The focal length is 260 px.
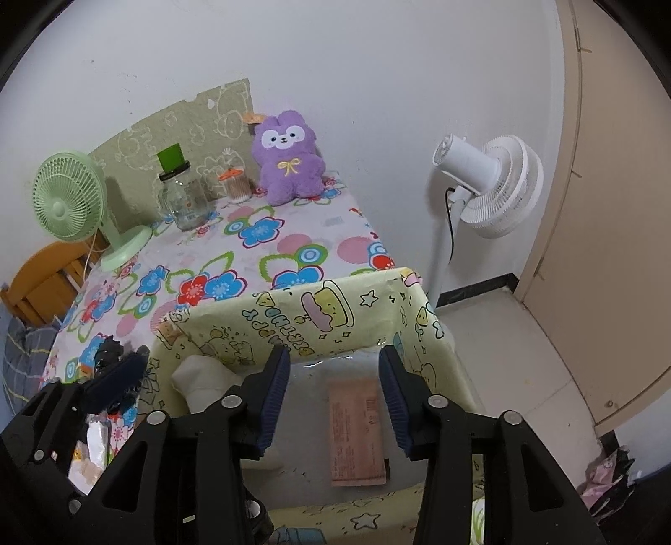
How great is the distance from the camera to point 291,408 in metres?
0.203

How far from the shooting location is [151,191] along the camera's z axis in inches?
20.61

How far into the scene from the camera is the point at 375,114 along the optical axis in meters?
0.528

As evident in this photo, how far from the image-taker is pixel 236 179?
497mm

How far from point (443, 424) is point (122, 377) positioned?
0.168m

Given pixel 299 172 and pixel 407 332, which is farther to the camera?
pixel 299 172

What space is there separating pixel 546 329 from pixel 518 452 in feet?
4.311

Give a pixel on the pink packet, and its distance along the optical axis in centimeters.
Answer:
[356, 432], 17.1 centimeters

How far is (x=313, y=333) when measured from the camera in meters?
0.198

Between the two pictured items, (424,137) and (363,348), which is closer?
(363,348)

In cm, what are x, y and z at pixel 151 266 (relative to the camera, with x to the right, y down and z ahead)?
(-35.6, -4.0, 41.3)

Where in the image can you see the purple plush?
(287, 157)

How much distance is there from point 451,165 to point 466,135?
230 millimetres

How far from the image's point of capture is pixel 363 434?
16.9cm

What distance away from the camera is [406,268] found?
0.575 ft

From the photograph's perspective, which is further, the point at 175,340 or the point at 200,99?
the point at 200,99

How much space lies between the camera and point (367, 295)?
181 millimetres

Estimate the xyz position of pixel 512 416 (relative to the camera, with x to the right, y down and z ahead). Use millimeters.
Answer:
(57, 41, 60)

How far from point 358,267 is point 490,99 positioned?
0.704 m
